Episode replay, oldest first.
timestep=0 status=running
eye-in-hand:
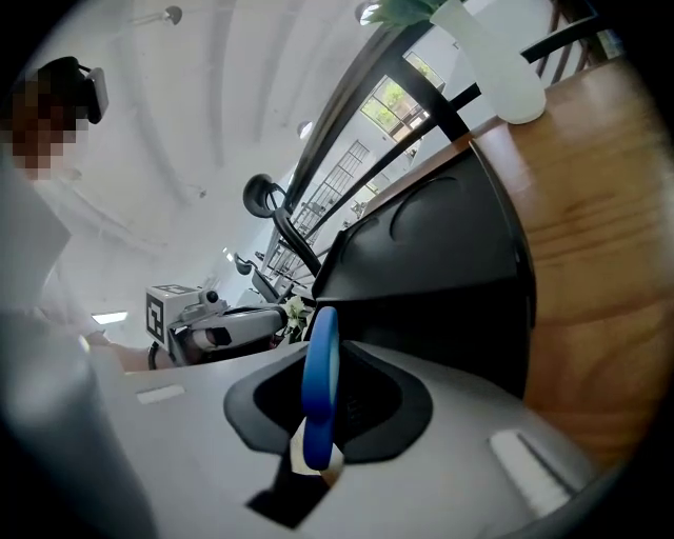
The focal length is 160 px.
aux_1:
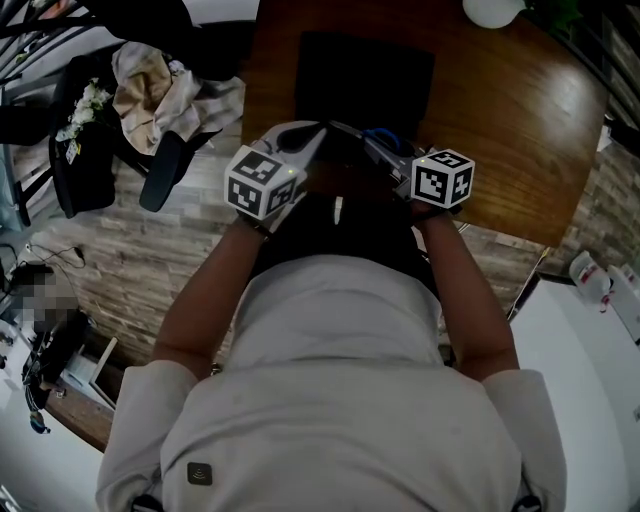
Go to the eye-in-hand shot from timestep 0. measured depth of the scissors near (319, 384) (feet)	0.2
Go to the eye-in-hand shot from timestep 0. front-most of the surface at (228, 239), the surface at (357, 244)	surface at (357, 244)
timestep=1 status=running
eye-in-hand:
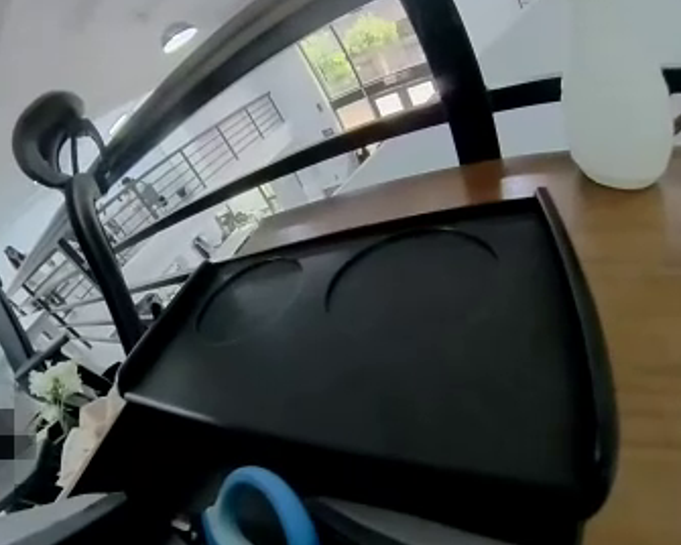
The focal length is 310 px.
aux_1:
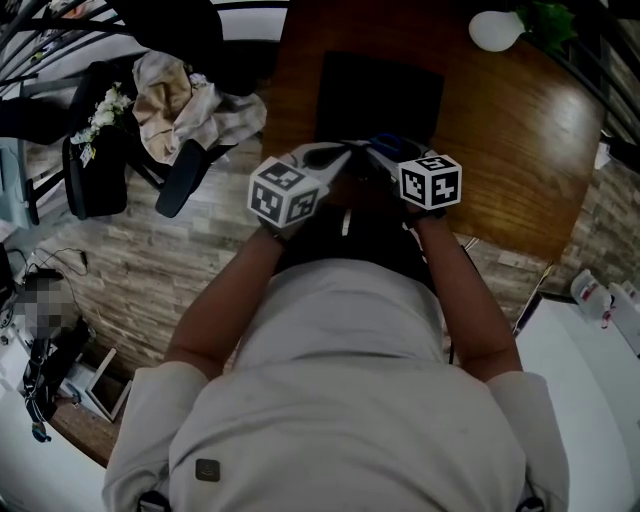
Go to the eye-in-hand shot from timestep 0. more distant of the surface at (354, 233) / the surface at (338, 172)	surface at (338, 172)
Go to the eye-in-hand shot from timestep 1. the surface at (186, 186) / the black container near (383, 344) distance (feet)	21.3
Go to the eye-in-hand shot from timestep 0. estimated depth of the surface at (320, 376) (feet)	0.2
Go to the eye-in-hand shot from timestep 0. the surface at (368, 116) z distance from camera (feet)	16.5
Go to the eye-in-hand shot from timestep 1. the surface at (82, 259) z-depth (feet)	3.5
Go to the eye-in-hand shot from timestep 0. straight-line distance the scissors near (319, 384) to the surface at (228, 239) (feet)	16.2
